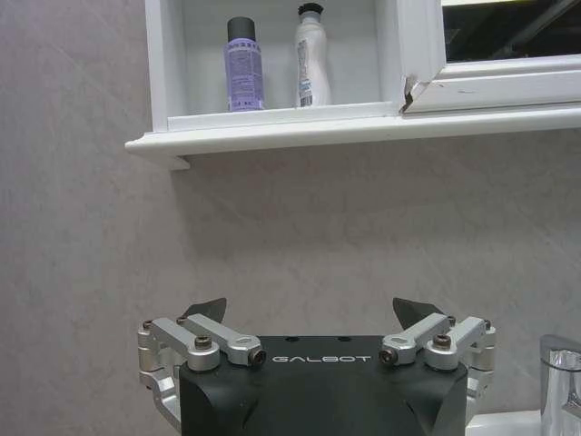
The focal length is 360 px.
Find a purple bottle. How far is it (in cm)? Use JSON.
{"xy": [242, 58], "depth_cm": 42.0}
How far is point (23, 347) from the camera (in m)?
0.506
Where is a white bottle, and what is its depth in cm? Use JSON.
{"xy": [313, 91], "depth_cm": 44.5}
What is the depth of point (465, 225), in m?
0.497
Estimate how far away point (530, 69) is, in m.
0.381
